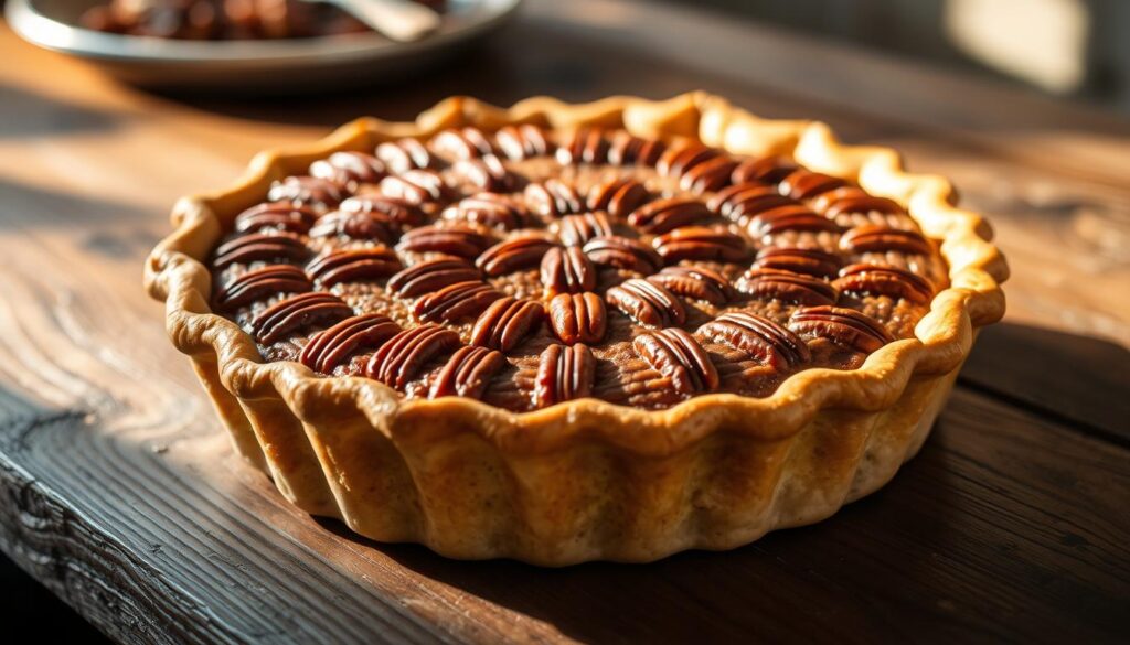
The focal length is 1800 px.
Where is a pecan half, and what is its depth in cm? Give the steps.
Location: (757, 339)
Endpoints: (704, 324), (810, 357)
Apparent size = sqrt((810 - 704)^2 + (357 - 324)^2) = 111 px
Real size ≈ 3.1 cm
Depth = focal length * real size / apparent size = 1800 * 3.1 / 111 = 50.3 cm
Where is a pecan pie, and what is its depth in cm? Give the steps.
Location: (575, 324)
Endpoints: (176, 324), (1002, 311)
Apparent size = sqrt((1002 - 176)^2 + (324 - 311)^2) = 826 px
Real size ≈ 23.5 cm
Depth = focal length * real size / apparent size = 1800 * 23.5 / 826 = 51.2 cm
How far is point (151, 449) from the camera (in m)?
0.55
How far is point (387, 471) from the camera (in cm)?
48.8
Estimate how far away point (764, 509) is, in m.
0.49
